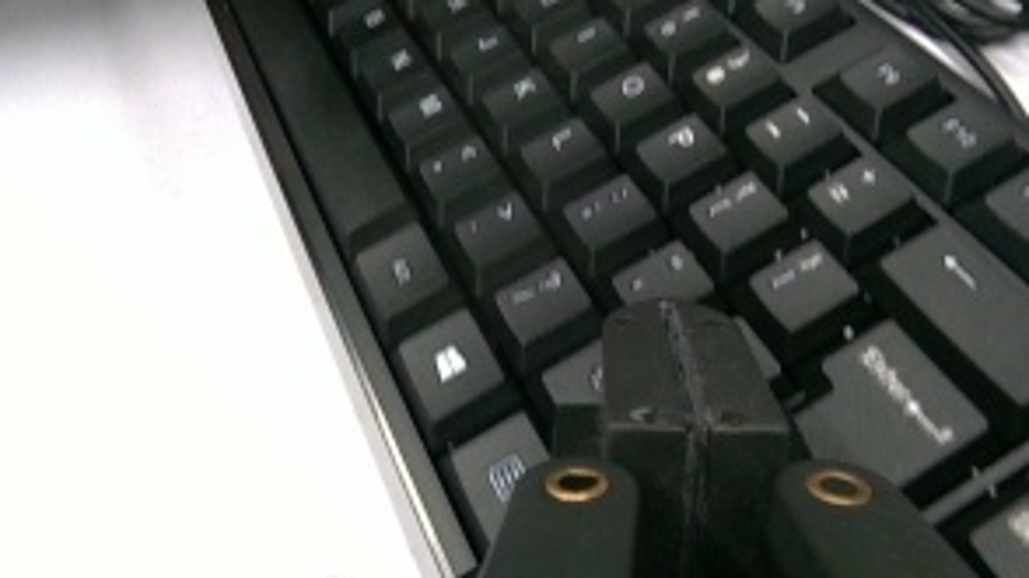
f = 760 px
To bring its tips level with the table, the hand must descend 3.2 cm.
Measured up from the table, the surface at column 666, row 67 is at 1.8 cm.
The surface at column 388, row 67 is 1.8 cm above the table.
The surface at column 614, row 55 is 2.0 cm above the table.
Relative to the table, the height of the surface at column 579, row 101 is 1.7 cm.
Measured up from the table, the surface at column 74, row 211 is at 0.0 cm.
